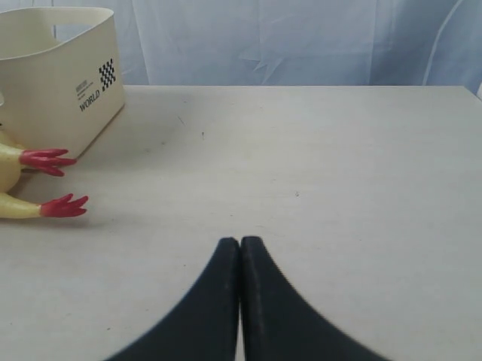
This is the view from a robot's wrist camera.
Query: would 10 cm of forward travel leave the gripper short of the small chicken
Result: Yes.
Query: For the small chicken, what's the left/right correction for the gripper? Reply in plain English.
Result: Should be 20.6 cm to the left.
